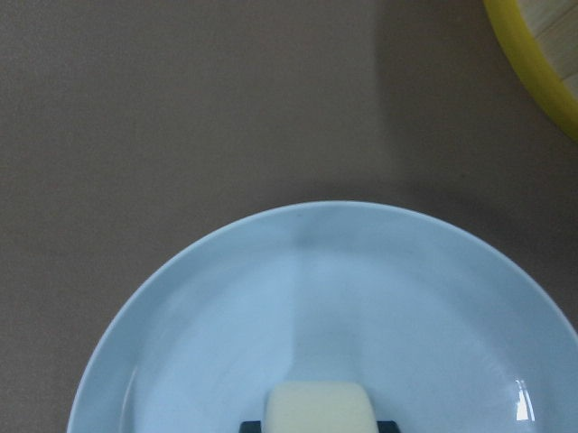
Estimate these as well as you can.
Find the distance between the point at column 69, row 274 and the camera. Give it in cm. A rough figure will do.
16 cm
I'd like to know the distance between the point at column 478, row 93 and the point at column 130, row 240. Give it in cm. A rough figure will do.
15 cm
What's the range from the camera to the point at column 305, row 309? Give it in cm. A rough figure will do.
16 cm
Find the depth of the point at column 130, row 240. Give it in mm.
162 mm
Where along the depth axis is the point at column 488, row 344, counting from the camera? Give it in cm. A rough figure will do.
15 cm
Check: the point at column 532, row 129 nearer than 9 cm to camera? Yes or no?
no
